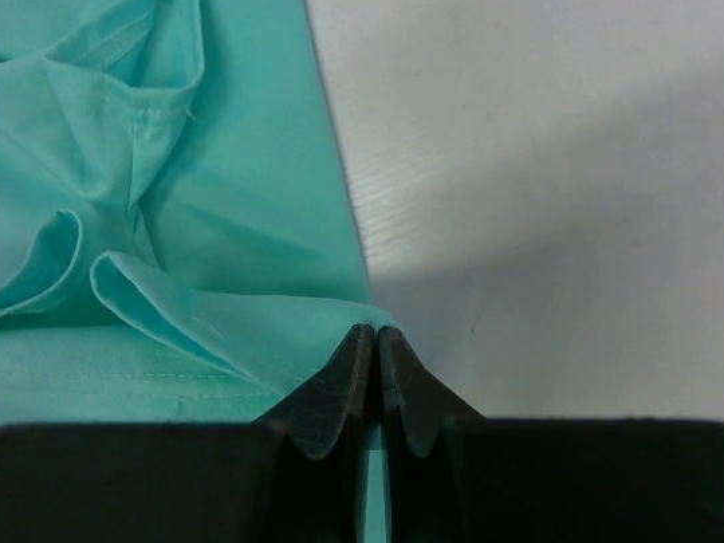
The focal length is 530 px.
the spot at <594, 259> distance from viewpoint: 21.7 centimetres
distance between the spot at <594, 259> and the spot at <23, 44>: 25.9 centimetres
distance from the spot at <701, 268> to the spot at <73, 267>: 26.7 centimetres
the spot at <26, 8> / the spot at <129, 373> distance: 16.2 centimetres
camera depth of the spot at <26, 8>: 22.5 centimetres
